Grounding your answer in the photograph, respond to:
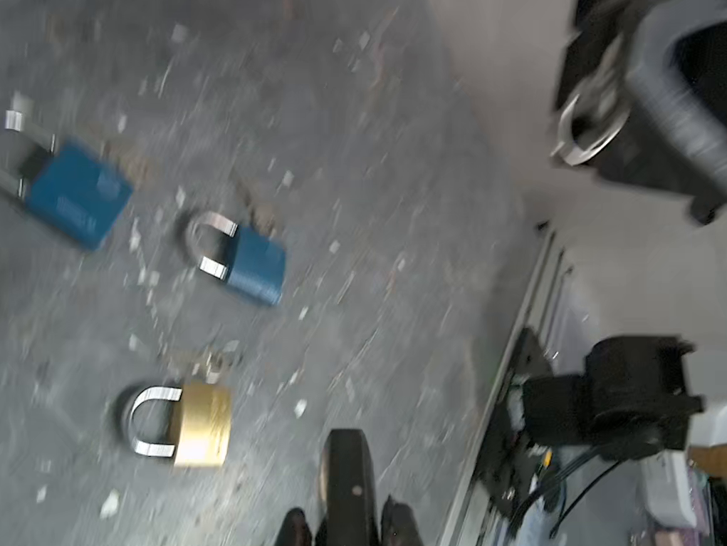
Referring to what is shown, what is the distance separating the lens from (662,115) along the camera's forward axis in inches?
4.75

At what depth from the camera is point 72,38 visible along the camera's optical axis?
23.8 cm

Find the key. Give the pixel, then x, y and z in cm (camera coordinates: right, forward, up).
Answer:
[347, 490], at (-0.3, 9.0, -3.8)

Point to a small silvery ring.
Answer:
(589,140)

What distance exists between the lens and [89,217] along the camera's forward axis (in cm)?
21.0

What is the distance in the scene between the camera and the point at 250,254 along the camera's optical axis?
273mm

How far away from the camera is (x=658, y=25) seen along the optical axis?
0.109m

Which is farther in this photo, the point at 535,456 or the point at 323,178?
the point at 535,456

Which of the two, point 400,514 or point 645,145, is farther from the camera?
point 645,145

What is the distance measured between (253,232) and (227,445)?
0.365 feet

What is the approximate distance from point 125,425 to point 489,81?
596 millimetres

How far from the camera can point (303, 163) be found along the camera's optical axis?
0.345m

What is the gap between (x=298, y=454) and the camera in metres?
0.280

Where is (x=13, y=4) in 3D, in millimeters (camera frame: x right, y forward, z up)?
(-167, 220, 119)

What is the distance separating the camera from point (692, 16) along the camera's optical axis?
114 millimetres

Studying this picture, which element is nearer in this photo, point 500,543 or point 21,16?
point 21,16

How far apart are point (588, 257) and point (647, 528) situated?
359 mm

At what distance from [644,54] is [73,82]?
0.809 feet

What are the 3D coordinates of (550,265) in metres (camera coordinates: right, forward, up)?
(0.256, 0.666, 0.010)
